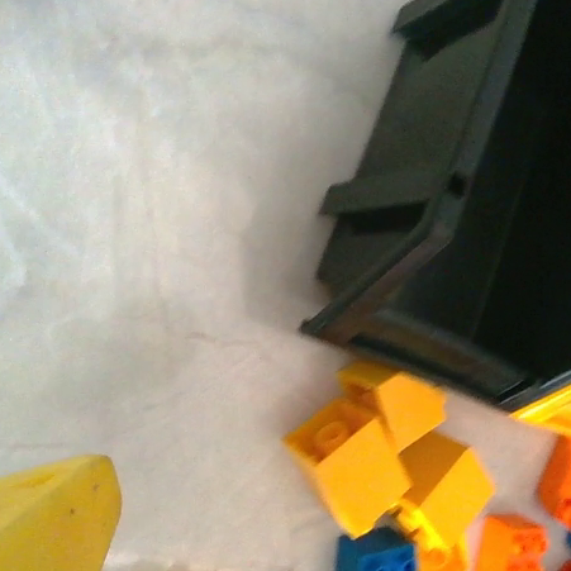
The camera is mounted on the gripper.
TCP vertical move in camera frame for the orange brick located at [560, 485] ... down
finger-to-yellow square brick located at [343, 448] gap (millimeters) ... 100
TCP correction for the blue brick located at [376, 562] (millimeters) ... right 13 / down 129
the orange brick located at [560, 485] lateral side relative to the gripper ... right
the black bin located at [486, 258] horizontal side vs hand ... right
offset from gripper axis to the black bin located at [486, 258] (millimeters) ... right 75 / down 28
